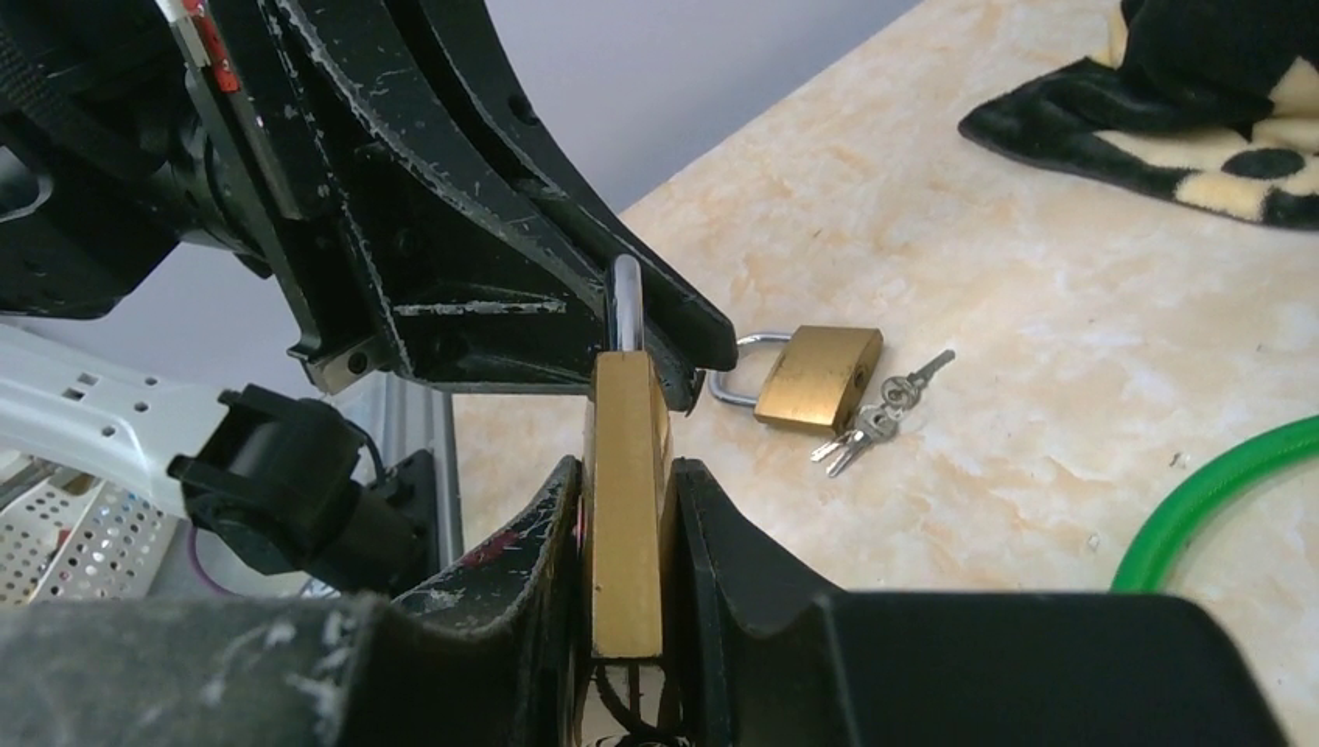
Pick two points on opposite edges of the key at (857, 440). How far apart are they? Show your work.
Real size ≈ 4.4 cm
Opposite edges: (828, 468), (893, 408)
Size in pixels = √((893 − 828)² + (468 − 408)²) = 88 px
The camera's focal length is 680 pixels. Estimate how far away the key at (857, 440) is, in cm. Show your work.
Distance = focal length × real size / size in pixels = 680 × 4.4 / 88 = 34.0 cm
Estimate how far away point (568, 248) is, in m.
0.152
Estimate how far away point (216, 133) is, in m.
0.149
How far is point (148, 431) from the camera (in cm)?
35.0
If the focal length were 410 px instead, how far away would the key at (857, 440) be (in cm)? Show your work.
Distance = focal length × real size / size in pixels = 410 × 4.4 / 88 = 20.5 cm
